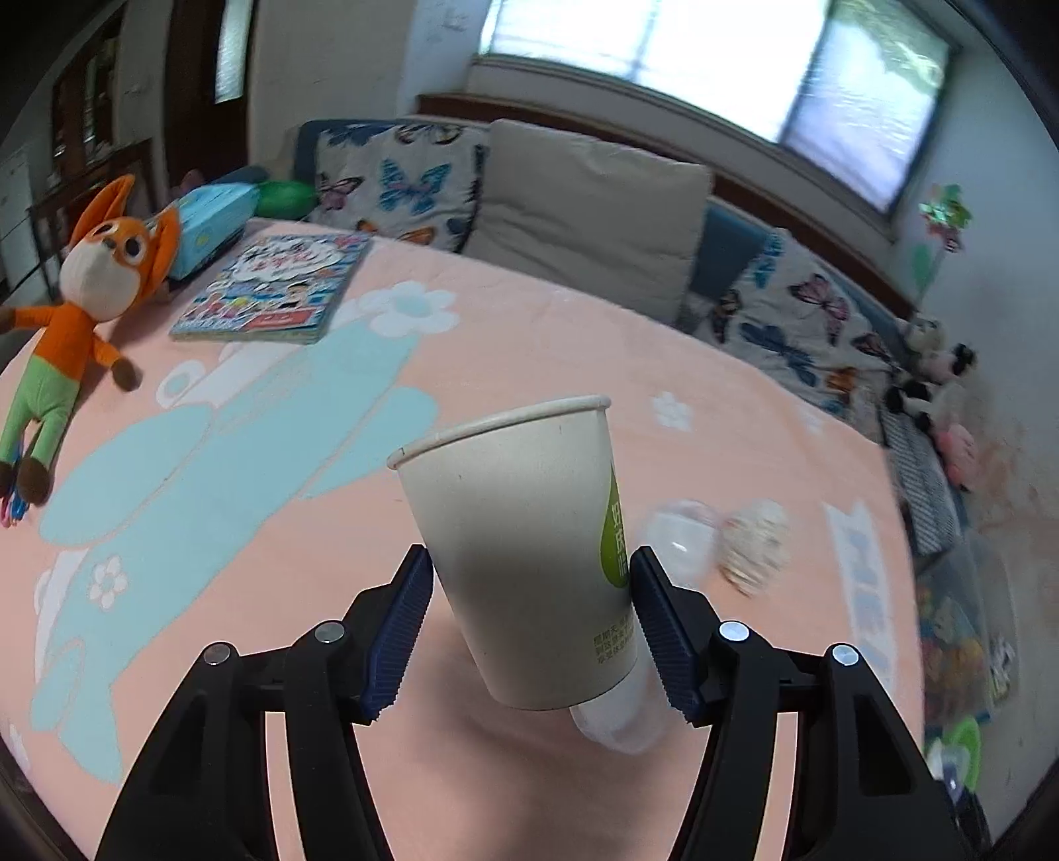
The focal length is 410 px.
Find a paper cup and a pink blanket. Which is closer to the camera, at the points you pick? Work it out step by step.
Paper cup: at (523, 550), depth ≈ 9.4 cm
Pink blanket: at (530, 332), depth ≈ 36.7 cm
Depths: 9.4 < 36.7
Answer: paper cup
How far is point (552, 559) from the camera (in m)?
0.10
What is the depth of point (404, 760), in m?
0.15
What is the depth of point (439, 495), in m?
0.10
